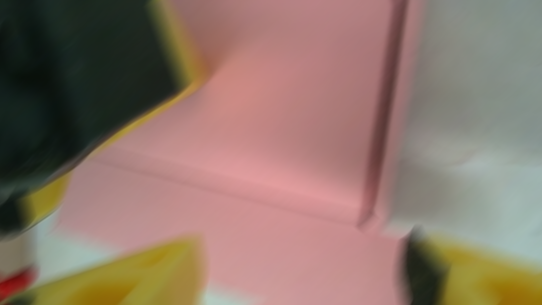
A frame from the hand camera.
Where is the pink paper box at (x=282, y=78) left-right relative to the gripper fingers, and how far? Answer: From here, 8 mm to the left.
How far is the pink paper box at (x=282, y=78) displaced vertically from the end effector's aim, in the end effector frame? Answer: The pink paper box at (x=282, y=78) is 21 mm up.
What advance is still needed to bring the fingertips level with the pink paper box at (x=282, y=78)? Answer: The pink paper box at (x=282, y=78): 70 mm.
